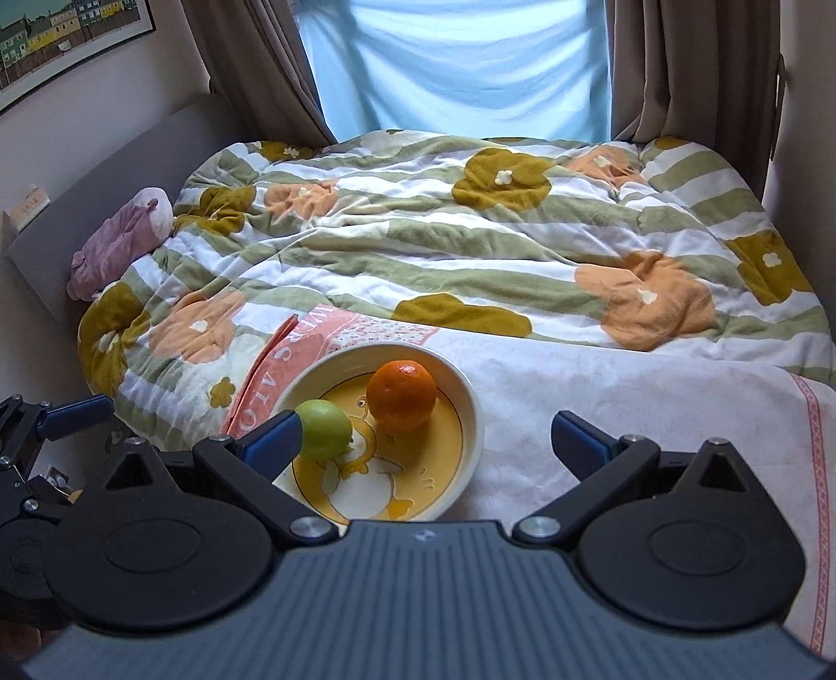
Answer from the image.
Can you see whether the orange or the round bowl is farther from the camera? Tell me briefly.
The round bowl.
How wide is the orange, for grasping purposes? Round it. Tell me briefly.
About 6 cm across.
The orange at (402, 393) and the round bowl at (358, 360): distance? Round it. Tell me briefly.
Looks like 9 cm.
